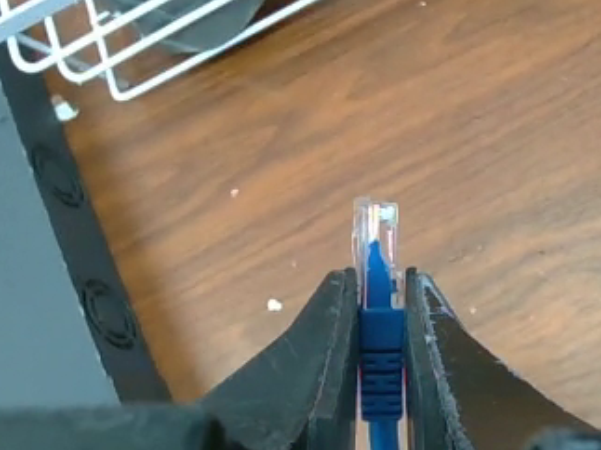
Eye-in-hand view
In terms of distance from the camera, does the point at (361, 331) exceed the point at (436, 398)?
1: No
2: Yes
2

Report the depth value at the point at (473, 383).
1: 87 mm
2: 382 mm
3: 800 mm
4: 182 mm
1

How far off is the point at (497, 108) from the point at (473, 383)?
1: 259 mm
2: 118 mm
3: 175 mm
1

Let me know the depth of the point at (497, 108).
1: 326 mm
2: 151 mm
1

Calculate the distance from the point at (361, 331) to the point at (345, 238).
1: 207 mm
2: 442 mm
1

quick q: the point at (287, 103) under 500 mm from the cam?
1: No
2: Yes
2

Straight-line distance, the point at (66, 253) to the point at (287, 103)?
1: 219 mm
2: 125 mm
2

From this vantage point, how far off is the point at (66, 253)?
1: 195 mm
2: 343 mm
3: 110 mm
2

